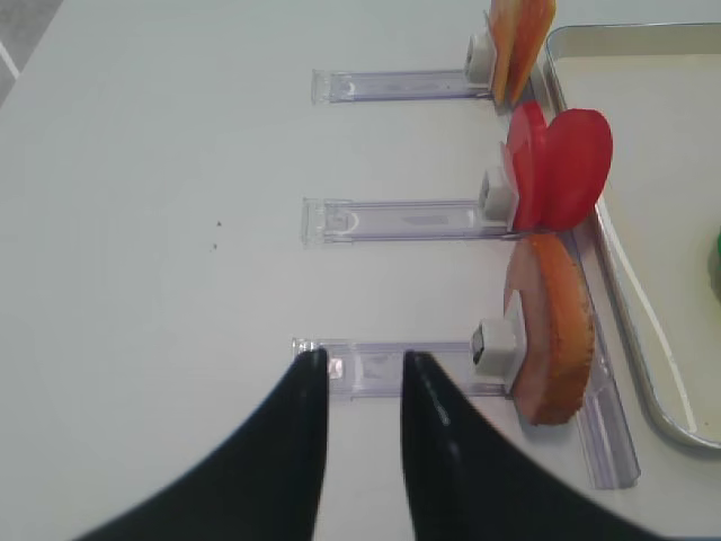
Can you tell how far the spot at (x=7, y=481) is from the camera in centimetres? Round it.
30cm
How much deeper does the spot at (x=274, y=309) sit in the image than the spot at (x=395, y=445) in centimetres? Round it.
5cm
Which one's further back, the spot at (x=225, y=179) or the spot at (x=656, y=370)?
the spot at (x=225, y=179)
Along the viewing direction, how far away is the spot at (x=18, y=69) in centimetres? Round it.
52cm
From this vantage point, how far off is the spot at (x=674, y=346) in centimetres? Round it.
34cm
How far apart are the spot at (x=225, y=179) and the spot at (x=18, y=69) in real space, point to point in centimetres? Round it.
26cm
